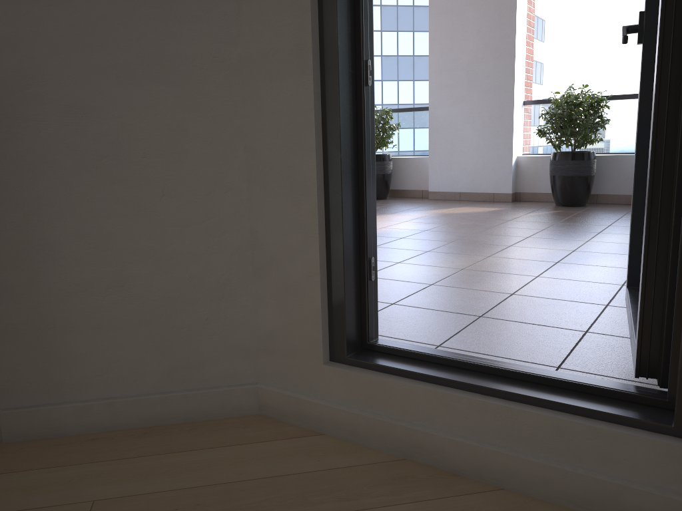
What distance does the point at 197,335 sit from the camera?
5.63 feet

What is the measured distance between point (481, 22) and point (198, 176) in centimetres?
559

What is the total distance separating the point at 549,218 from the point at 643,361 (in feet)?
13.1

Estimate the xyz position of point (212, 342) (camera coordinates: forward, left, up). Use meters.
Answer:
(1.73, 0.38, -0.26)

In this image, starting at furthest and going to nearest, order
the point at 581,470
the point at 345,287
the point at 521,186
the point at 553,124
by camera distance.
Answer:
the point at 521,186, the point at 553,124, the point at 345,287, the point at 581,470

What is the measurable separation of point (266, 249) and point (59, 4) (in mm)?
815

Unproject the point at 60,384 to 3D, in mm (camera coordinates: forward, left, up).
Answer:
(1666, 792, -365)

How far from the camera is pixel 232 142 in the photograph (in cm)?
164

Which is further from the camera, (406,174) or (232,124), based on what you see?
(406,174)

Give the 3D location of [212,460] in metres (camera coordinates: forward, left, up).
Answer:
(1.53, 0.33, -0.53)

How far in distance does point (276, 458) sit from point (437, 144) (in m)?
5.80

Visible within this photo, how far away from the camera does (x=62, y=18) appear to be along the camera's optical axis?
1504 millimetres

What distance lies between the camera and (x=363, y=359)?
1598 millimetres

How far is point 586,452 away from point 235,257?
1.02 meters

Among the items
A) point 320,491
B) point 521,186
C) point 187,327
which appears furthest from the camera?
point 521,186

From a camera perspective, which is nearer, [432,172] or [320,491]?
[320,491]

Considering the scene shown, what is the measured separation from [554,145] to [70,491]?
219 inches

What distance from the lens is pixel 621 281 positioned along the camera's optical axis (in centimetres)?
288

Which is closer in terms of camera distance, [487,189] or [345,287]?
[345,287]

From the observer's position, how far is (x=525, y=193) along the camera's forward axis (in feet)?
21.5

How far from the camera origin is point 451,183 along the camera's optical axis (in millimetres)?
6867

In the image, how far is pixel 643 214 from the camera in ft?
6.29

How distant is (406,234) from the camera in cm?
449
